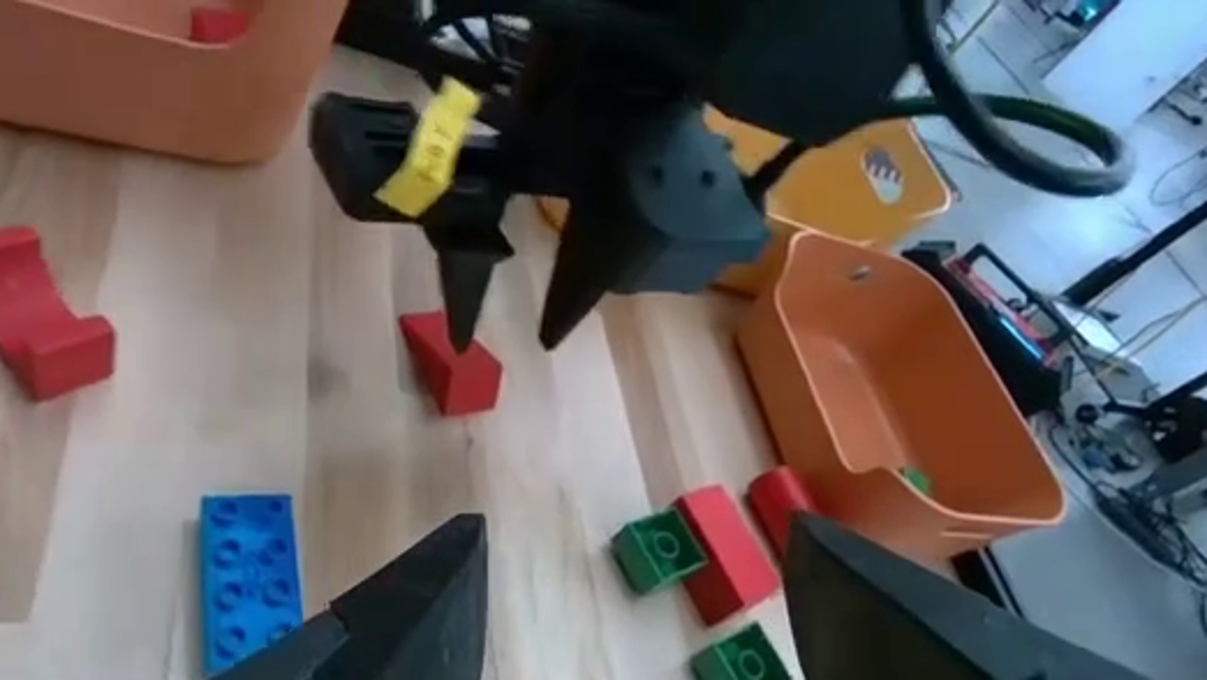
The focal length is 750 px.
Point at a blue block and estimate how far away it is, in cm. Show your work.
Location: (248, 533)
Opposite edges: (203, 585), (300, 581)
Apparent span = sqrt((300 - 203)^2 + (585 - 581)^2) = 97 px
Physical span ≈ 3.2 cm
Distance = focal length * physical span / apparent span = 750 * 3.2 / 97 = 24.7 cm
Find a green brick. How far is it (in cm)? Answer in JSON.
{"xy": [741, 671], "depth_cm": 33.3}
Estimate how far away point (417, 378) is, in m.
0.374
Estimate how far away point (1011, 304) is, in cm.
203.3
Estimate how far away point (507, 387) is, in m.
0.398
